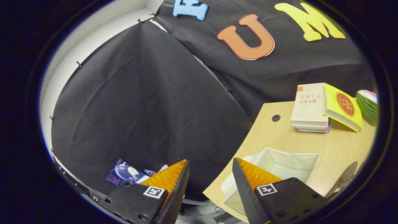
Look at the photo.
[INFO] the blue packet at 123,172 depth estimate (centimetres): 62
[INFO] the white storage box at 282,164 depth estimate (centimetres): 31
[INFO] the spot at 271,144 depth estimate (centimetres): 46
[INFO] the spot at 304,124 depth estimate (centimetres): 31
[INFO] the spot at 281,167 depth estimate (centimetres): 32
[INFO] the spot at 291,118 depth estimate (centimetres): 36
